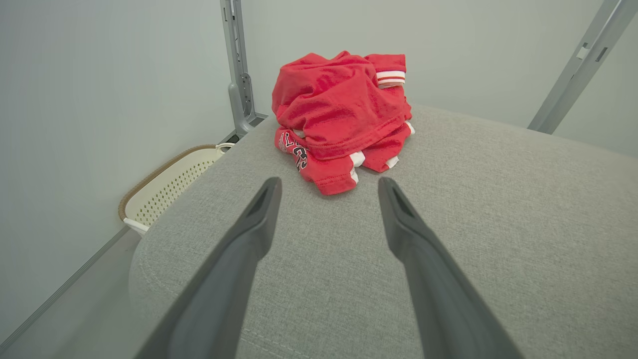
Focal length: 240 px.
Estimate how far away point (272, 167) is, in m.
0.319
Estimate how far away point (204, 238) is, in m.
0.241
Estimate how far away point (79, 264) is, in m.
0.470
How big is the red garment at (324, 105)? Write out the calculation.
Real size ~ 19.0 cm
Edges: (274, 111), (405, 98)
Size in pixels = sqrt((405 - 274)**2 + (111 - 98)**2) = 132 px
